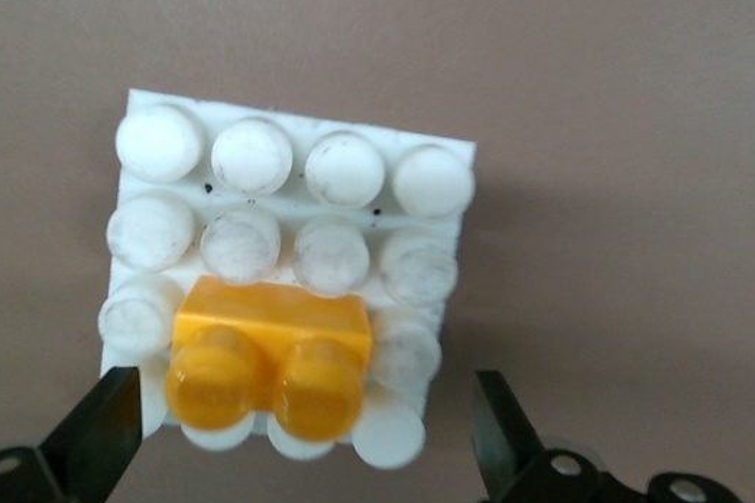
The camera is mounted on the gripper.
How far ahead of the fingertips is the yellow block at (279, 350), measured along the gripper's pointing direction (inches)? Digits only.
0.4
